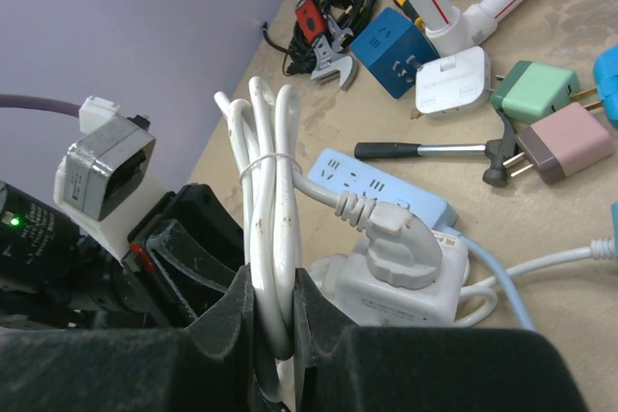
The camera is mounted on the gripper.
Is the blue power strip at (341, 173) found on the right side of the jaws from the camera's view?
Yes.

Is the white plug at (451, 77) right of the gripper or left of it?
right

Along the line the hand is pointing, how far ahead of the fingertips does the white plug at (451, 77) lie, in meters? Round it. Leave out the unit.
0.24

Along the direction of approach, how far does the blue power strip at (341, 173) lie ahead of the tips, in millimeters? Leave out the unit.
218

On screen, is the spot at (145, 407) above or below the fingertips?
Below.

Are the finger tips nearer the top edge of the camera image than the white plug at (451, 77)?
No.

